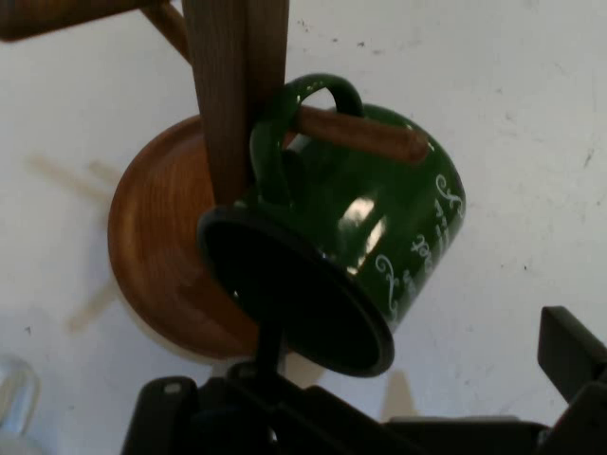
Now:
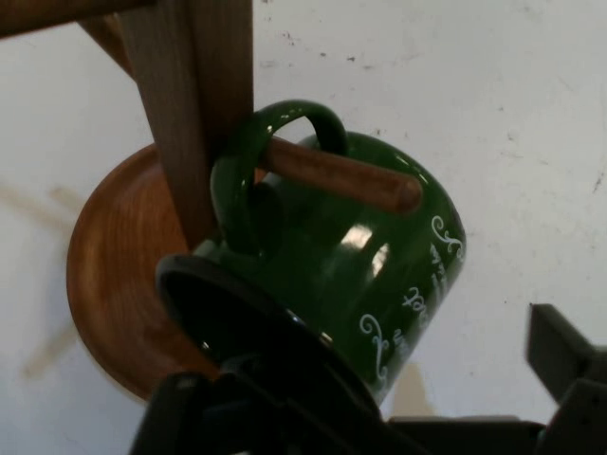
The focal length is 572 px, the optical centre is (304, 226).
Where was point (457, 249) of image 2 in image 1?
[458, 206]
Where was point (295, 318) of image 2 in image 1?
[323, 256]
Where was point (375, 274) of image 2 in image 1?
[387, 222]
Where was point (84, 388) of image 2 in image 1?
[124, 339]
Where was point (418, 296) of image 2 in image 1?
[424, 243]
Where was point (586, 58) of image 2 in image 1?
[580, 44]
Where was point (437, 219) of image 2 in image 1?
[441, 178]
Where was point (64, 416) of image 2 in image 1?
[106, 363]
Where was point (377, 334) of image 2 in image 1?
[389, 272]
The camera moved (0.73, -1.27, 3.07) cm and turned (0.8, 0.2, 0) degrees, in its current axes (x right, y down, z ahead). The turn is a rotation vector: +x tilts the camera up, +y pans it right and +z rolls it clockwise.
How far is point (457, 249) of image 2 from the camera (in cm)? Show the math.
Match in image 1: (458, 206)
Lens distortion: small
Corrected for the turn = (458, 206) rotated by (-0.8, -0.2, 0) degrees = (456, 214)
Disparity in y = 214 - 249 = -35 px
Pixels from centre = 214 - 226 = -12 px
Depth = (focal length * move down - pixels from centre * move ahead) / disparity = (572 * (-1.27) - (-12) * 3.07) / (-35) = (-726.44 - (-36.84)) / (-35) = -689.6 / (-35) = 19.7 cm
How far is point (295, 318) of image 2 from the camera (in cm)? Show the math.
Match in image 1: (323, 256)
Lens distortion: small
Corrected for the turn = (323, 256) rotated by (-0.8, -0.2, 0) degrees = (321, 264)
Disparity in y = 264 - 318 = -54 px
Pixels from centre = 264 - 226 = 38 px
Depth = (focal length * move down - pixels from centre * move ahead) / disparity = (572 * (-1.27) - 38 * 3.07) / (-54) = (-726.44 - 116.66) / (-54) = -843.1 / (-54) = 15.6 cm
